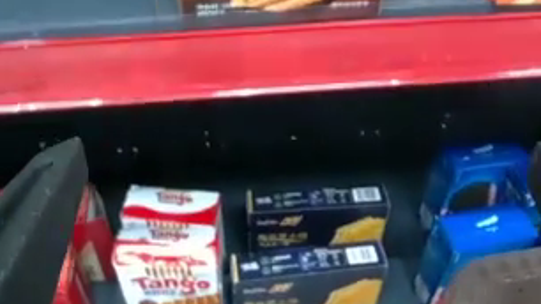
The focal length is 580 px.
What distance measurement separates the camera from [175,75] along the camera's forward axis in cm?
34.0

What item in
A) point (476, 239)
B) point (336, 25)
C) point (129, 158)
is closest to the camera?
point (336, 25)

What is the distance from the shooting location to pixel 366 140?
849 mm

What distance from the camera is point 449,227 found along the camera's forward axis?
61.9cm

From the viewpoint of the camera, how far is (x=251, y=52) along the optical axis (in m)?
0.335

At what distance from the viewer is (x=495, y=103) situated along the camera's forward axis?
0.829m

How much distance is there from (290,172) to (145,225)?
30.8 centimetres

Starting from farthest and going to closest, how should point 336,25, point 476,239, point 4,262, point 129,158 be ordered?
1. point 129,158
2. point 476,239
3. point 336,25
4. point 4,262

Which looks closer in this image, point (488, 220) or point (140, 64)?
point (140, 64)

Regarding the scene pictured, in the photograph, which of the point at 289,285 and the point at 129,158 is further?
the point at 129,158

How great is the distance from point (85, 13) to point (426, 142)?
0.630 m

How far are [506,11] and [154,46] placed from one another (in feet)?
0.691

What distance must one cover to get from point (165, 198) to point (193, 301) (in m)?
0.115

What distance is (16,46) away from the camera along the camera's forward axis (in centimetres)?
33.1

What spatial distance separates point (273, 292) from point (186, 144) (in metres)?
0.281

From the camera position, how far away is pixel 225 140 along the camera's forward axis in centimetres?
81.8

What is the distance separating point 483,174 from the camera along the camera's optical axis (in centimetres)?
66.7

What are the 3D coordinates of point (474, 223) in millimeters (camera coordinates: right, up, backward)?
(221, -78, -623)

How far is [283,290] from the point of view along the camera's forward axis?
62.2 centimetres

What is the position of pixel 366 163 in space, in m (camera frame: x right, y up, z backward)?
(0.143, -0.017, -0.862)

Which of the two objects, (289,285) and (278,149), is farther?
(278,149)

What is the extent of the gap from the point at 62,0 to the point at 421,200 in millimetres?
598

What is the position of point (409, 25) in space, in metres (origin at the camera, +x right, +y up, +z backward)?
(0.081, 0.074, -0.339)
